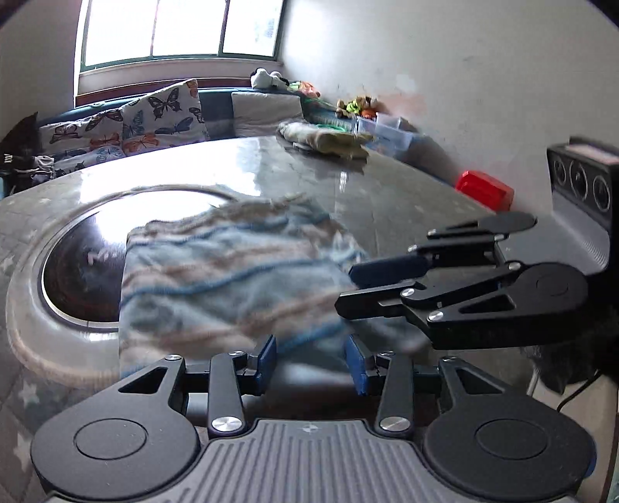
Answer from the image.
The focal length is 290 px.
[INFO] camera range to the dark round inset at <77, 279>: 20.7 centimeters
[INFO] the surface at <323, 445> or the bench at <386, 193> nearer camera: The surface at <323, 445>
[INFO] depth of the surface at <212, 271>: 20.6 centimeters
[INFO] sensor-to-surface at <458, 317> distance: 11.4 centimeters
